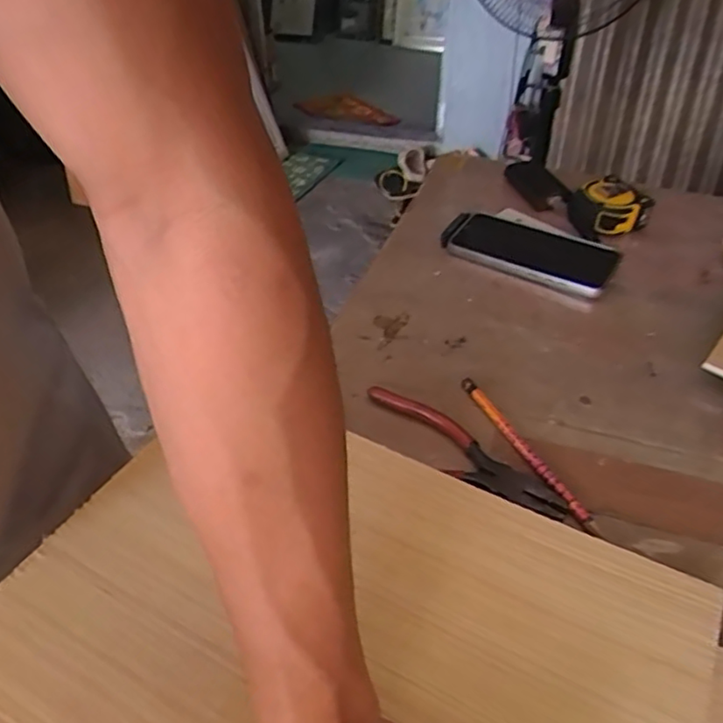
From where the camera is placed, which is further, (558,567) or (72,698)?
(558,567)

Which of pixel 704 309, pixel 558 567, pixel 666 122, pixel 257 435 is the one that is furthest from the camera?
pixel 666 122

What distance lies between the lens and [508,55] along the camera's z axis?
2313 mm

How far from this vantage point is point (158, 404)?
219mm

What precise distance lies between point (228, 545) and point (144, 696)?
0.473ft

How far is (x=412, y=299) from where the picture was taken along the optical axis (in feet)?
1.892

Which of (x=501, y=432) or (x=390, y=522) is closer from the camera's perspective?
(x=390, y=522)

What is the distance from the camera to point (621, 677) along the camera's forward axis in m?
0.313

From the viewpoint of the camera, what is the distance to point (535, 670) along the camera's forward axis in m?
0.318

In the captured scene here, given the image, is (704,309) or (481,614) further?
(704,309)

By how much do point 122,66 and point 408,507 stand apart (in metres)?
0.308

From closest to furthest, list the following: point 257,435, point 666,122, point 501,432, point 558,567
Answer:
point 257,435 → point 558,567 → point 501,432 → point 666,122

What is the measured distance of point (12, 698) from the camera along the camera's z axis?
0.309 m

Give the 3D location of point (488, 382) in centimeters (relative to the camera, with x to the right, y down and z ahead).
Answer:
(10.1, 1.7, 49.3)

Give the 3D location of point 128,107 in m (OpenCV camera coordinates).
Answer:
(-0.060, -0.065, 0.158)

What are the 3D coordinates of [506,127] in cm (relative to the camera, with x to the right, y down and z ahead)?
(54.8, -88.5, 234.4)

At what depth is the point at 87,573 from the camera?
0.358 meters

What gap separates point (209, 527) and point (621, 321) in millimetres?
449

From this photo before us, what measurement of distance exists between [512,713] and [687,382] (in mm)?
302

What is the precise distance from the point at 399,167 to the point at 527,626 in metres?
2.489

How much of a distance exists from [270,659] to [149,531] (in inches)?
6.71

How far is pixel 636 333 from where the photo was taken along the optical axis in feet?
1.762

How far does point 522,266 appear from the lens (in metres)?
0.599
